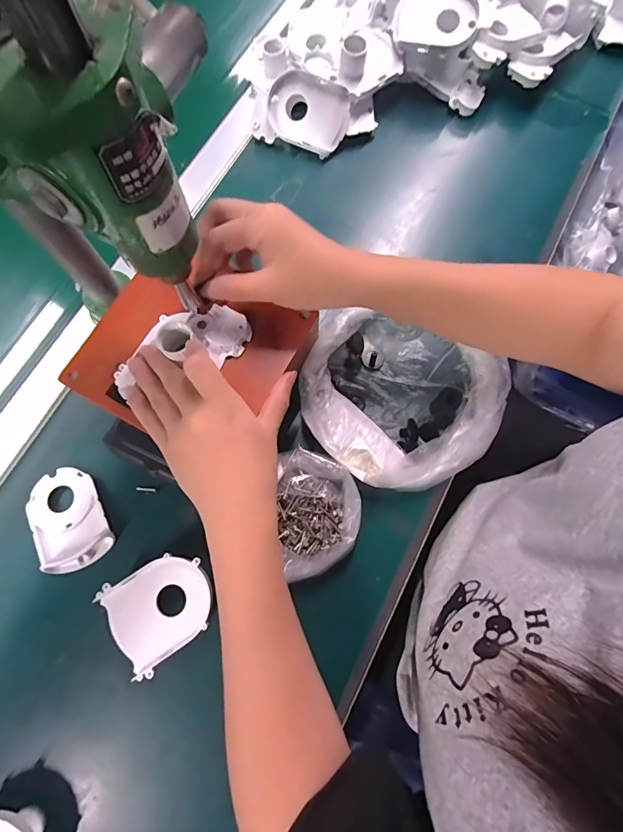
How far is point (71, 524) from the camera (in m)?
0.351
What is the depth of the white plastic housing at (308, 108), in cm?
46.0
